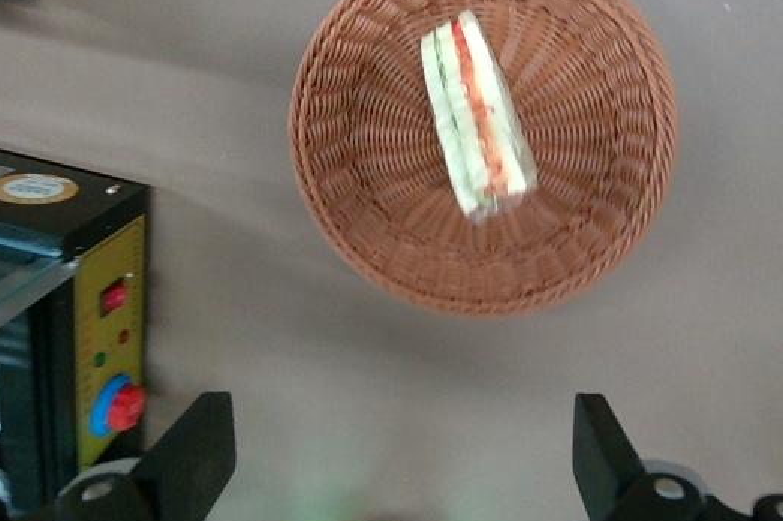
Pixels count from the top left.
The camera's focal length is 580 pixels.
Question: how much do we shift the wrist sideways to center the fingers on the basket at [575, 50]
Answer: 11.0 centimeters to the right.

Question: How far in the gripper's pointing direction does the basket lie beyond the fingertips?
Answer: About 31.3 centimeters.

Question: In the camera's picture, would you move the gripper up or down to point at the basket?
Answer: Camera frame says up.

